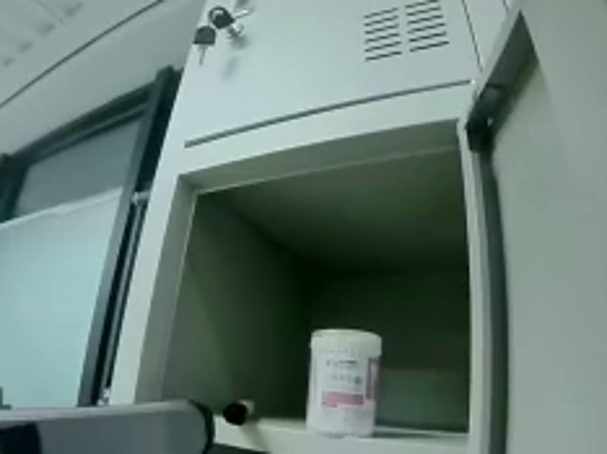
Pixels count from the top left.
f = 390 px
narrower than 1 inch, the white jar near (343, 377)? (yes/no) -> no
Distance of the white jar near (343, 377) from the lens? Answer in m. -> 0.279 metres
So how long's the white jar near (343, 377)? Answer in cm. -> 7.6 centimetres
